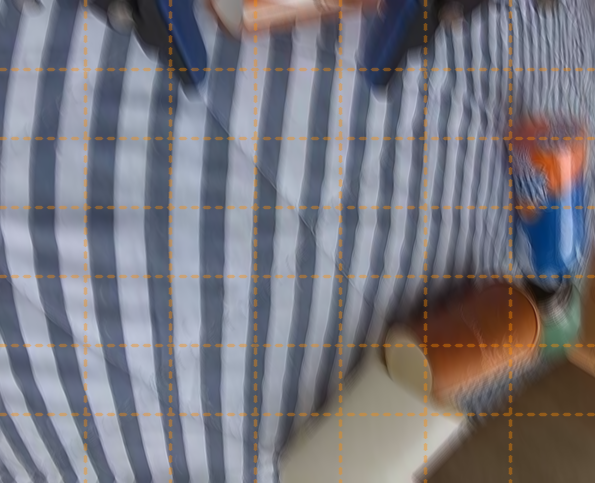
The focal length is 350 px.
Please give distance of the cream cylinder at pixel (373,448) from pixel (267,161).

15.0 centimetres.

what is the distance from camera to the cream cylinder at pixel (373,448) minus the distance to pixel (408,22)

8.4 centimetres.

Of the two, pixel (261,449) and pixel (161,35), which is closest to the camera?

Pixel (161,35).

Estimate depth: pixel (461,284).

22.2 centimetres.

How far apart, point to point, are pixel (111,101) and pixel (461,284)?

23.0 centimetres.

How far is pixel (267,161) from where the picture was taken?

13.4 centimetres.

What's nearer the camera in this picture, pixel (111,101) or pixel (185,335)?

Pixel (111,101).

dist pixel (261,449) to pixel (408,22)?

21.8 centimetres.

